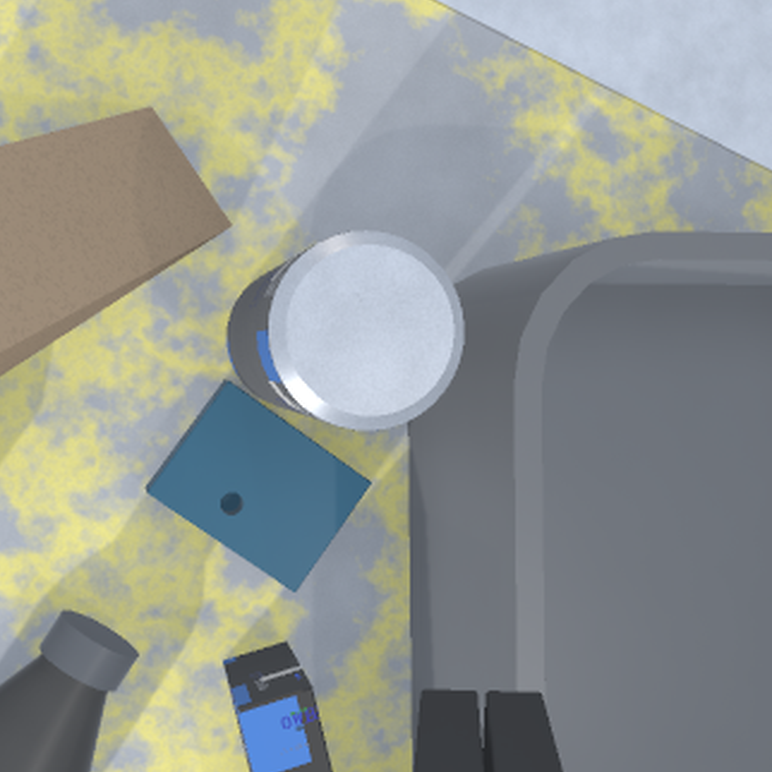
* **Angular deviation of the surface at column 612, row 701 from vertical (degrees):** 90
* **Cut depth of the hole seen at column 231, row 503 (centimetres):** 1.0
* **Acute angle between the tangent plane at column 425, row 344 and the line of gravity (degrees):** 90
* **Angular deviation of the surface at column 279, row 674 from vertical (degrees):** 0
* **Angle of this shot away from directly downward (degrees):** 13
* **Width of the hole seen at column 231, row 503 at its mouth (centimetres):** 0.8
